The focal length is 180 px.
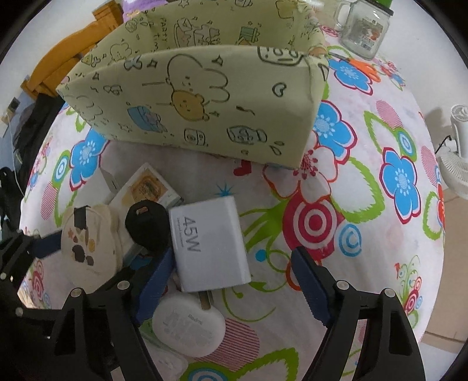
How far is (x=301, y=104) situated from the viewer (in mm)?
67

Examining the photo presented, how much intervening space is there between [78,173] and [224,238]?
200 mm

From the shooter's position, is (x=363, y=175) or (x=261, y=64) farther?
(x=363, y=175)

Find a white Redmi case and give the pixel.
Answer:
(190, 328)

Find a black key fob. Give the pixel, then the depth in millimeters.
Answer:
[149, 225], 110 millimeters

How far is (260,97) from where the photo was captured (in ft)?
0.23

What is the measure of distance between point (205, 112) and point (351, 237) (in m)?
0.14

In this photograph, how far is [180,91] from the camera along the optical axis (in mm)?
74

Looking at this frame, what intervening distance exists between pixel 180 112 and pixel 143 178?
0.06 meters

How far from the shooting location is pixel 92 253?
0.10 meters

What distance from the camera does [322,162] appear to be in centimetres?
14.2

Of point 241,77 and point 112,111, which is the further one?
point 112,111

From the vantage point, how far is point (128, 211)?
122 millimetres

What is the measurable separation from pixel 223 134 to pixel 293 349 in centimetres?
17.3

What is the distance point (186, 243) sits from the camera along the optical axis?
10.8cm

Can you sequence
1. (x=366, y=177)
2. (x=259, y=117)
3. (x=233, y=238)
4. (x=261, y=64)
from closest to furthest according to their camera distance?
1. (x=261, y=64)
2. (x=259, y=117)
3. (x=233, y=238)
4. (x=366, y=177)

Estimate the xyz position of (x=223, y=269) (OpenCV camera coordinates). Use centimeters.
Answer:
(-0.6, 4.1, 10.3)

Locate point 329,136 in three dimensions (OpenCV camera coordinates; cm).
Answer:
(9.4, -6.2, 14.8)

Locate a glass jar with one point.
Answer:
(363, 29)

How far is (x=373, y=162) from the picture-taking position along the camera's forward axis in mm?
138
